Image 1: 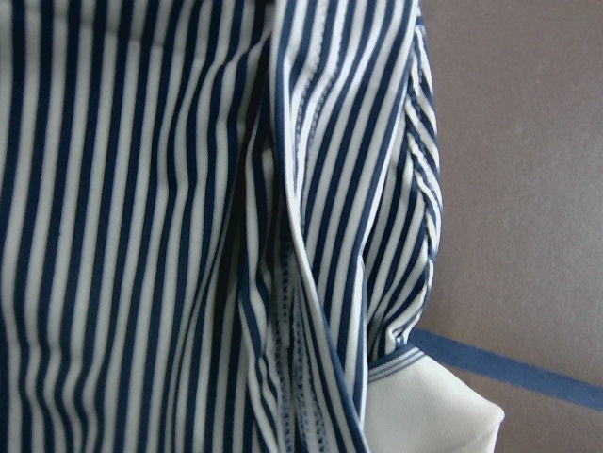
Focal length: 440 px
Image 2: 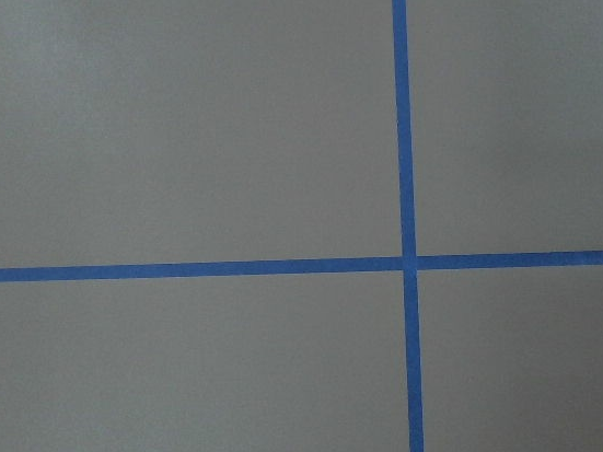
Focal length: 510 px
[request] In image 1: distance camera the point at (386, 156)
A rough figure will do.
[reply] 135 mm.
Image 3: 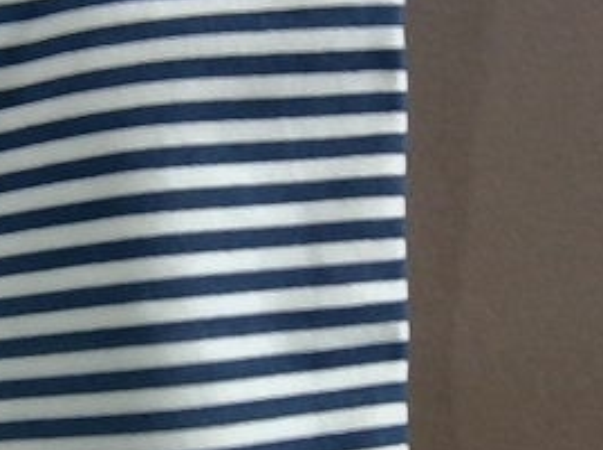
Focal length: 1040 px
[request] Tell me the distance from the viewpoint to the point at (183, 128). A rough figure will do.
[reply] 157 mm.
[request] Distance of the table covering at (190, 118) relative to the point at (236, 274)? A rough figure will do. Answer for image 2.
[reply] 121 mm.
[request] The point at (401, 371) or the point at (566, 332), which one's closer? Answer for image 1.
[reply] The point at (401, 371).
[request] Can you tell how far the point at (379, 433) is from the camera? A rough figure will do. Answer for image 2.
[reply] 363 mm.
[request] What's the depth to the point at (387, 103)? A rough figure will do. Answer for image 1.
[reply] 135 mm.
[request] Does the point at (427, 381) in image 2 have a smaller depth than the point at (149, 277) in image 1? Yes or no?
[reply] No.
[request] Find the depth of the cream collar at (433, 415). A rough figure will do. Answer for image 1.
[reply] 138 mm.
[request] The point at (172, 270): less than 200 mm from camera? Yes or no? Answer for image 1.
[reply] Yes.
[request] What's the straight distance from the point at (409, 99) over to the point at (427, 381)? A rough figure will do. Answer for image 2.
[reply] 204 mm.
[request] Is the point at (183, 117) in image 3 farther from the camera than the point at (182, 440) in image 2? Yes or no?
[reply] No.
